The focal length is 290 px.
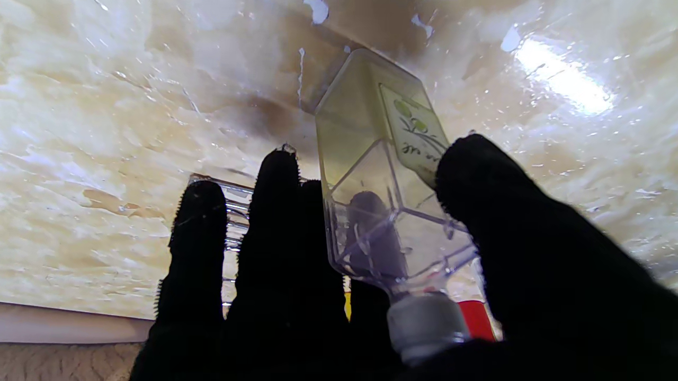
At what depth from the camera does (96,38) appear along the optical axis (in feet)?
0.444

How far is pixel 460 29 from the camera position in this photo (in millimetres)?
136

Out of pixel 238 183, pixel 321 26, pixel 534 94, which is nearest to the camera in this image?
pixel 321 26

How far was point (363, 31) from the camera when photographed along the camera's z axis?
0.445 feet

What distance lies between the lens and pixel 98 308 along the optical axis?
399 millimetres

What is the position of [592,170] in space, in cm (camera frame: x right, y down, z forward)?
(19.7, -1.3, 21.1)

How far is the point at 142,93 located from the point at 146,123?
20 millimetres

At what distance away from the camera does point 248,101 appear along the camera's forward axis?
0.534 ft

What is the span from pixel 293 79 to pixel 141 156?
0.117 metres

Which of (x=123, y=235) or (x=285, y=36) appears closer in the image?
(x=285, y=36)

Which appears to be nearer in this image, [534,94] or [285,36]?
[285,36]

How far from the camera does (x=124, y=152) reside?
0.188 meters

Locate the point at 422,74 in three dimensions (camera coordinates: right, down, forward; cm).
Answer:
(5.1, -6.0, 15.2)

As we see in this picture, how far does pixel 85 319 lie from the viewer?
401 mm

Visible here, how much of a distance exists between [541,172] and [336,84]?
0.558 ft

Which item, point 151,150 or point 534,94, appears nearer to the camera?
point 534,94

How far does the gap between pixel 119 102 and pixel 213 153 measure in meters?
0.057

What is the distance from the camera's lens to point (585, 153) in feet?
0.649

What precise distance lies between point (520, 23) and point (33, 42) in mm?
232

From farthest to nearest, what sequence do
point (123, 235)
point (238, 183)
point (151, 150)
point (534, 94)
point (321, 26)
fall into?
point (123, 235) > point (238, 183) > point (151, 150) > point (534, 94) > point (321, 26)

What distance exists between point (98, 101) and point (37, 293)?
0.353m

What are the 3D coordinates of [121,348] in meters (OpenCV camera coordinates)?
(-0.280, 0.219, 0.393)

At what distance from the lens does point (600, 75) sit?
15.4cm
